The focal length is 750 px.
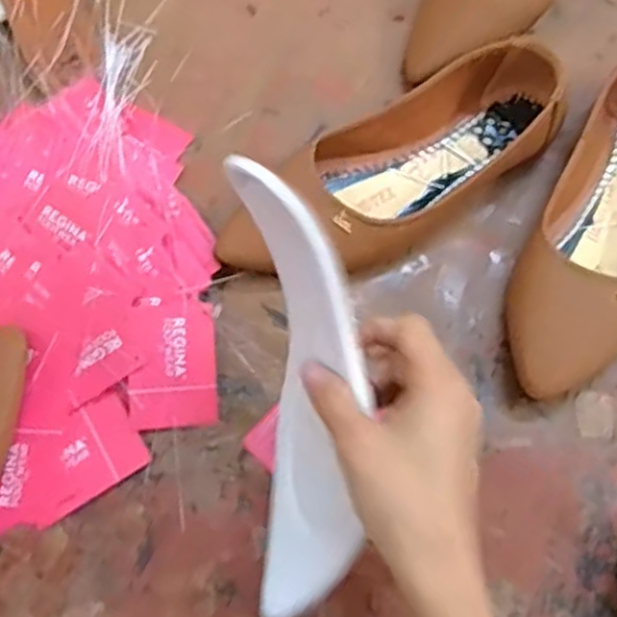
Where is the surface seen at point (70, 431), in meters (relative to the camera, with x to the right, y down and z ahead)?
(-0.144, 0.074, 0.457)

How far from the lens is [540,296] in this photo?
1.524ft

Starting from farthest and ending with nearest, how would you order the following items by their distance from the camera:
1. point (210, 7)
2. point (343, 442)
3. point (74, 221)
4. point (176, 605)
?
1. point (210, 7)
2. point (74, 221)
3. point (176, 605)
4. point (343, 442)

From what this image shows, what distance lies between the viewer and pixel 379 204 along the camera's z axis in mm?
501

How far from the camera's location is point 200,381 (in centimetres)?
46.6

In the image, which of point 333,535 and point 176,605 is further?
point 176,605

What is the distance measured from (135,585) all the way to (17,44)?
1.208 feet

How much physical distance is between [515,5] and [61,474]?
0.420m

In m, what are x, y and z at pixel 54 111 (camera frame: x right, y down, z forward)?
(-0.180, -0.140, 0.518)

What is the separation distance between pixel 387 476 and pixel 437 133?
270mm

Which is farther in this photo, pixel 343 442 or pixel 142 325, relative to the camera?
pixel 142 325

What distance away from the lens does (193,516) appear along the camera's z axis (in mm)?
449

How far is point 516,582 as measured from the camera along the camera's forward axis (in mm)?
437

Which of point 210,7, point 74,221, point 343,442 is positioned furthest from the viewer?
point 210,7

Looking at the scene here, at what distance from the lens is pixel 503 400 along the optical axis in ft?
1.534

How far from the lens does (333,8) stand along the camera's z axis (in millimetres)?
561

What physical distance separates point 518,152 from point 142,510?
0.319 metres

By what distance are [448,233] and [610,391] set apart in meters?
0.140

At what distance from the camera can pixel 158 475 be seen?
45.4cm

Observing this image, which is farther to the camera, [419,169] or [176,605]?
[419,169]

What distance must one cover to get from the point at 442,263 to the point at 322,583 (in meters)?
0.220

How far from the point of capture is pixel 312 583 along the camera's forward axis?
37.4 cm

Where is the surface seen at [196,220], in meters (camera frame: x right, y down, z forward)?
(-0.075, -0.059, 0.495)
